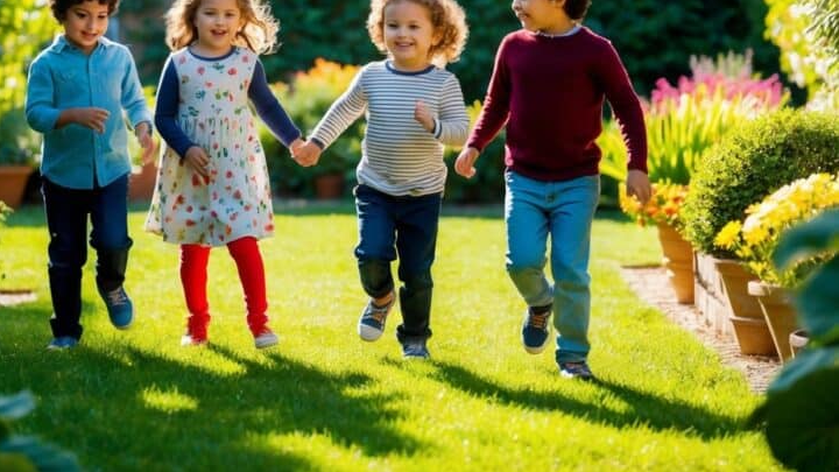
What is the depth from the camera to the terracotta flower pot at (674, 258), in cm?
692.6
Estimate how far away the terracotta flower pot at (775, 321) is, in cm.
508.2
